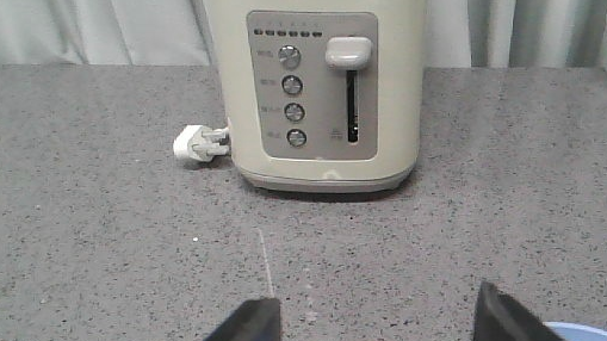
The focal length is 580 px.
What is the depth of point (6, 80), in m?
0.639
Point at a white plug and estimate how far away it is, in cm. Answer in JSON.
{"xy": [198, 143], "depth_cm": 49.2}
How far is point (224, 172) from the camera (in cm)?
50.1
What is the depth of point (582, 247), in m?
0.426
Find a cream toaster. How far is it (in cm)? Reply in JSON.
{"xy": [317, 18], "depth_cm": 36.6}
